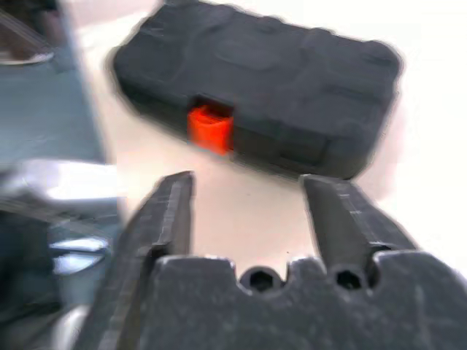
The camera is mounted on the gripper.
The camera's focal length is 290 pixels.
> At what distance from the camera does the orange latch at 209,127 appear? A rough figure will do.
That's 0.21m.
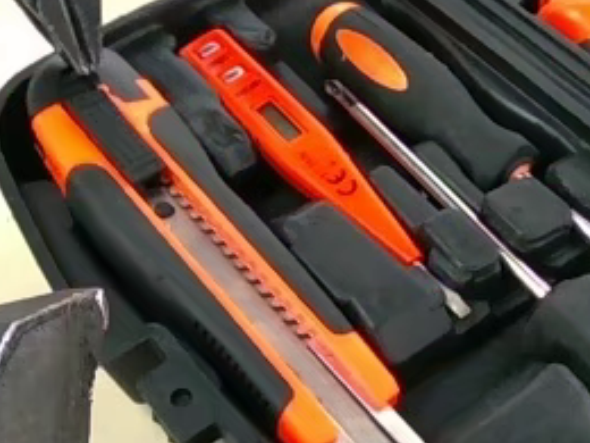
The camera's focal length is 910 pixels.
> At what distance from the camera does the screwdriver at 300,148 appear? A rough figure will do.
That's 0.25m.
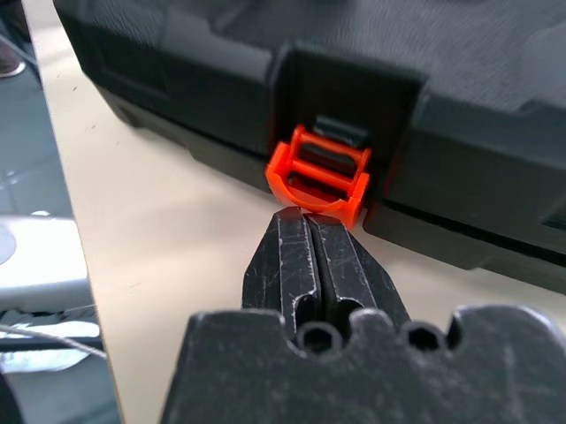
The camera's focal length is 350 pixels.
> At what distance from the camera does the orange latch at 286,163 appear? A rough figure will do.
That's 0.11m.
